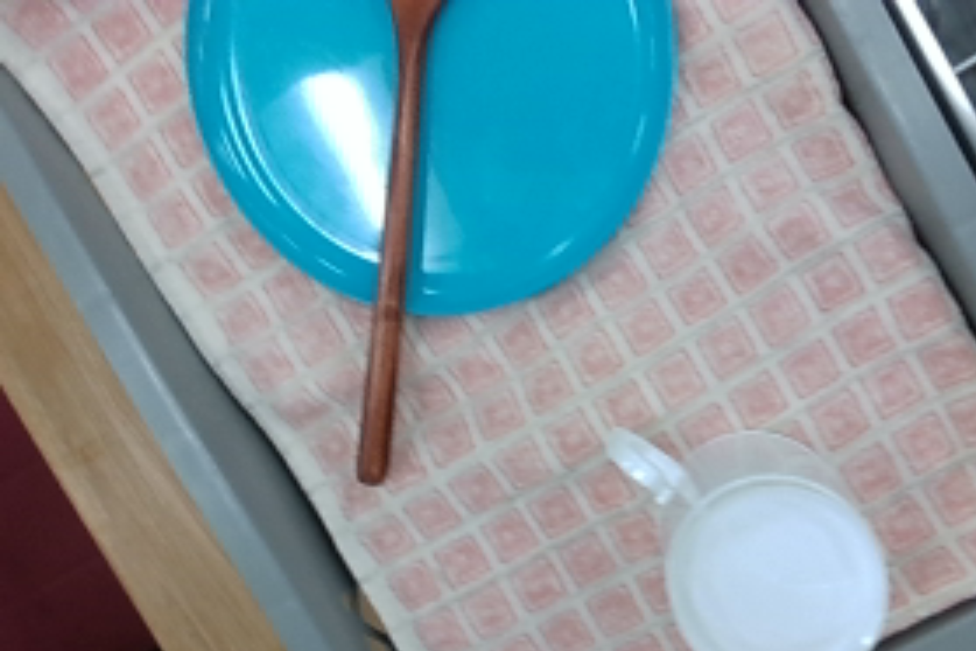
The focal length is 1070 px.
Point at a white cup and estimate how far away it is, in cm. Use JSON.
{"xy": [771, 572], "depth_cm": 33.1}
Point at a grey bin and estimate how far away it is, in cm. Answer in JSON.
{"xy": [260, 537], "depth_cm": 39.9}
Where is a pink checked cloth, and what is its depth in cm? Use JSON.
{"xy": [753, 316], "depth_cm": 39.2}
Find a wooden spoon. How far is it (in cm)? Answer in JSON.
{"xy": [397, 246], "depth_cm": 38.9}
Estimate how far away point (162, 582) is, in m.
0.530
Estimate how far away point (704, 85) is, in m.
0.383
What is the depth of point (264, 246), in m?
0.414
